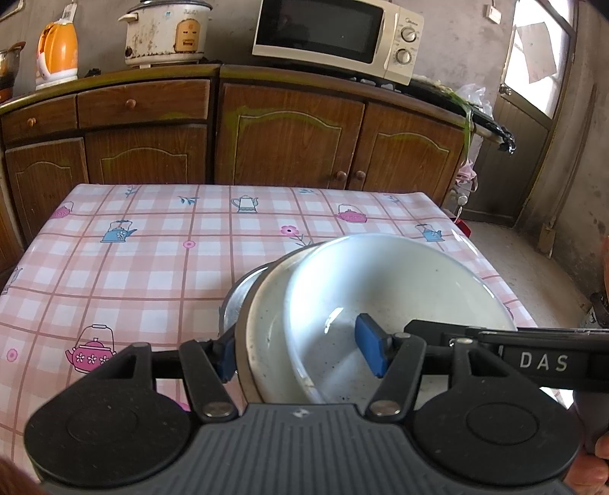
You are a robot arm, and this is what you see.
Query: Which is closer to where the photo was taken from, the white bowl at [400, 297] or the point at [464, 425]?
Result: point at [464, 425]
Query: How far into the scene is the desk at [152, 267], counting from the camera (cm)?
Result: 36.1
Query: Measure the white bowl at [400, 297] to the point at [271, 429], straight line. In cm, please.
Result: 13.2
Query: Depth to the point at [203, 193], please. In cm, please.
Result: 53.1
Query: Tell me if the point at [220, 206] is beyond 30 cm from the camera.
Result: yes
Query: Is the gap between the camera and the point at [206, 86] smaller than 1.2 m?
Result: yes
